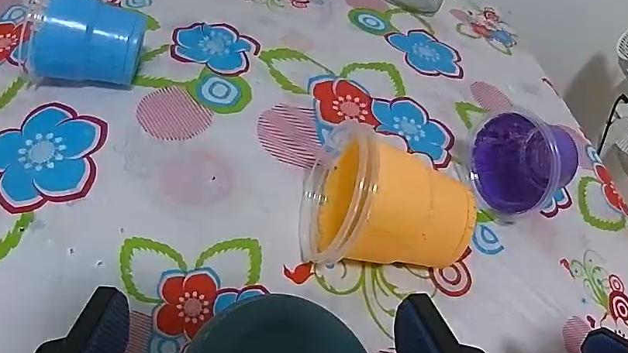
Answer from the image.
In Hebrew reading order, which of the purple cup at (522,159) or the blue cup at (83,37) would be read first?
the purple cup
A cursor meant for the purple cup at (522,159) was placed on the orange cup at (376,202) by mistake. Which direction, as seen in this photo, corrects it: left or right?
right
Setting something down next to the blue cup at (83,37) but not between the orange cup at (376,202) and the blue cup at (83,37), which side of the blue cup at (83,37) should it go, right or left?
left
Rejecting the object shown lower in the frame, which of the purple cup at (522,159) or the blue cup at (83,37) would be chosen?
the blue cup
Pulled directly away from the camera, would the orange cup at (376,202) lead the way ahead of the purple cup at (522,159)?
no
